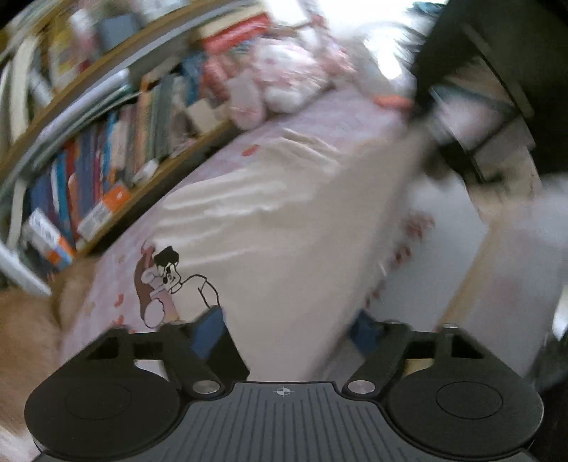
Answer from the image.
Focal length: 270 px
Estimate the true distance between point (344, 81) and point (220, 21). Point (220, 21) lies at a distance from point (344, 81) of about 342 millimeters.
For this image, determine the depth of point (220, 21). Point (220, 21) has a depth from the camera of 458 millimeters.
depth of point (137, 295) Relative to the camera, point (137, 295) sits at a depth of 313 millimeters.
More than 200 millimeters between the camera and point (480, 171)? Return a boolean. false
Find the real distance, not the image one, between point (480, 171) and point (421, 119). Point (480, 171) and point (421, 119) are 48 millimeters apart.
